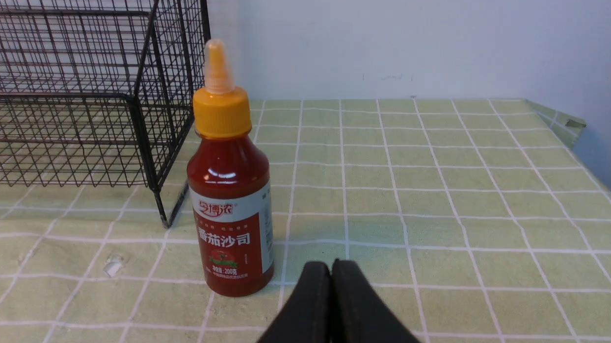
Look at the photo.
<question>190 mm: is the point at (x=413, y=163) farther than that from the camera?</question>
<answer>Yes.</answer>
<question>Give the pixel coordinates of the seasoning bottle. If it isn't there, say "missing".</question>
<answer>(x=231, y=190)</answer>
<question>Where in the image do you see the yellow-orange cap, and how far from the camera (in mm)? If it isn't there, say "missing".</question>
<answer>(x=222, y=112), 249 mm</answer>
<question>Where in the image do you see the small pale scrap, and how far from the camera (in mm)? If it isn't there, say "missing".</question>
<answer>(x=113, y=265), 343 mm</answer>
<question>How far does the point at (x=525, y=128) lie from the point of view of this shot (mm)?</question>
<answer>516 mm.</answer>
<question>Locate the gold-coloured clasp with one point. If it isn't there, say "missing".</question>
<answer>missing</answer>
